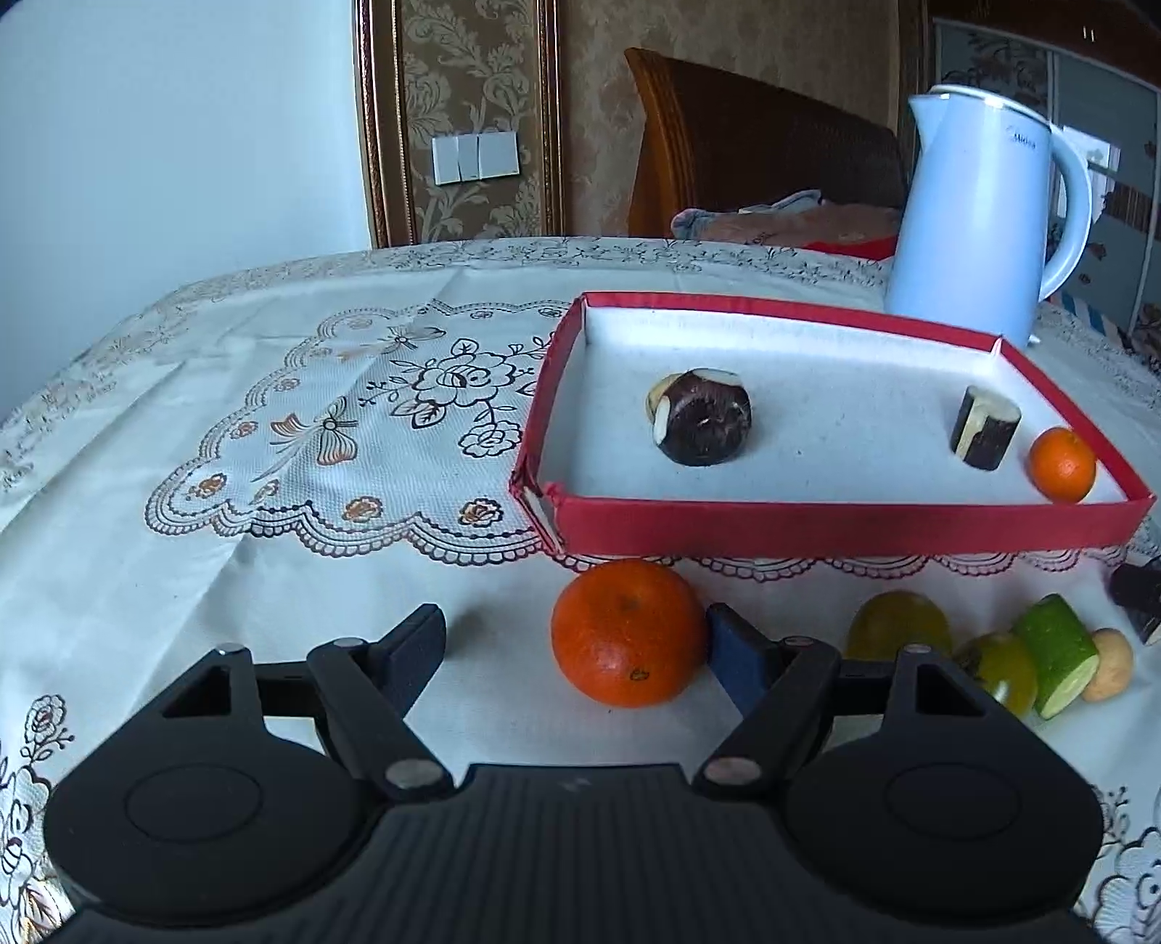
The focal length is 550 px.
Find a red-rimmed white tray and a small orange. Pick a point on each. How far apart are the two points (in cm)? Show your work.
Red-rimmed white tray: at (848, 467), depth ≈ 23.4 cm
Small orange: at (630, 637), depth ≈ 12.9 cm
Difference in the image plane ≈ 12.4 cm
Depth difference = 23.4 - 12.9 = 10.5 cm
Distance = √(difference in the image plane² + depth difference²) = √(12.4² + 10.5²) = 16.2 cm
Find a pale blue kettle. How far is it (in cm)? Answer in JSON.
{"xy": [969, 257], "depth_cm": 32.8}
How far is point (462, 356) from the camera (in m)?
0.336
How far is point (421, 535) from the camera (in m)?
0.205
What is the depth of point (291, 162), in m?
0.703
